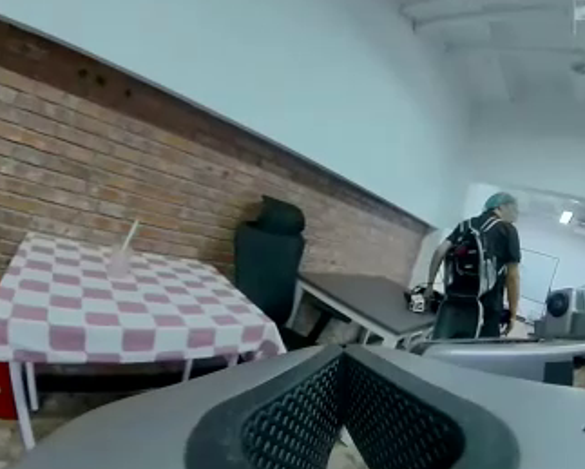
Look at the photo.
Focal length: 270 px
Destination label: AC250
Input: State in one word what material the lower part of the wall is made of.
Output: Brick
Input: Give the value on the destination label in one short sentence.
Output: The destination label is AC250.
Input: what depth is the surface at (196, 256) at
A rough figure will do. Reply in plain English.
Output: The depth is 1.4 m.
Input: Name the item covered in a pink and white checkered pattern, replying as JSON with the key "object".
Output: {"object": "tablecloth"}
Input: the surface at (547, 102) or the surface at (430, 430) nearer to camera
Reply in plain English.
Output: It's the surface at (430, 430).
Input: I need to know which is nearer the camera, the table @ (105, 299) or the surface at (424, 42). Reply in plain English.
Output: The table @ (105, 299), I think.
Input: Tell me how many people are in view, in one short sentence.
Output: There is one person in view.
